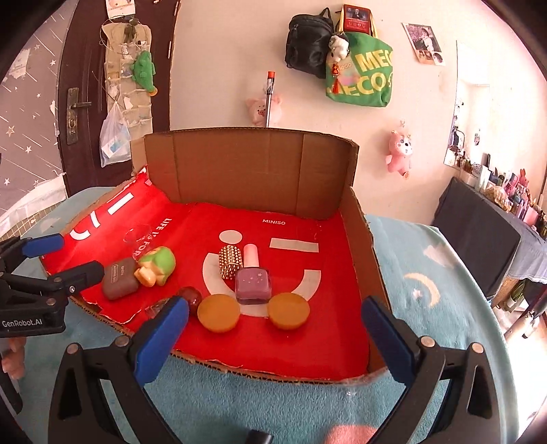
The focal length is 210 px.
distance the purple nail polish bottle @ (253, 282) to the green-and-yellow toy @ (157, 266): 0.096 meters.
point-to-point distance the grey eye-shadow case @ (120, 278)–the studded gold cylinder @ (231, 261): 0.127 meters.
measured depth of the studded gold cylinder @ (231, 261): 0.214 meters.
the studded gold cylinder @ (231, 261) measured width: 0.025 meters.
real length of the studded gold cylinder @ (231, 261): 0.038 meters.
